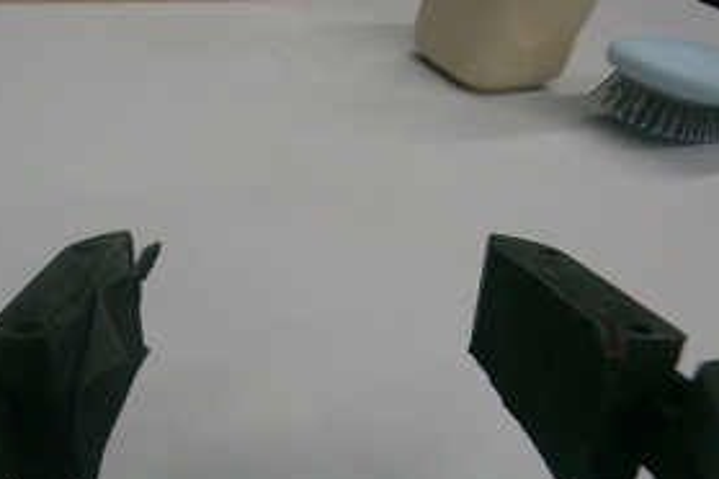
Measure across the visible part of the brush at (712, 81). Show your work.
Physical span ≈ 5.3 cm
Edge pixels: (702, 143), (718, 46)
Span in pixels = √((718 - 702)² + (143 - 46)²) = 98 px
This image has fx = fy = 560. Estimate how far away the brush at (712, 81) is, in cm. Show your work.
Depth = focal length · physical span / span in pixels = 560 · 5.3 / 98 = 30.3 cm
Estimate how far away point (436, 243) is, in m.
0.227
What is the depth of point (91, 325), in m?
0.086
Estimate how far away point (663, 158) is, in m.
0.312
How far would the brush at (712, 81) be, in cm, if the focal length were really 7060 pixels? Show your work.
Depth = focal length · physical span / span in pixels = 7060 · 5.3 / 98 = 381.8 cm
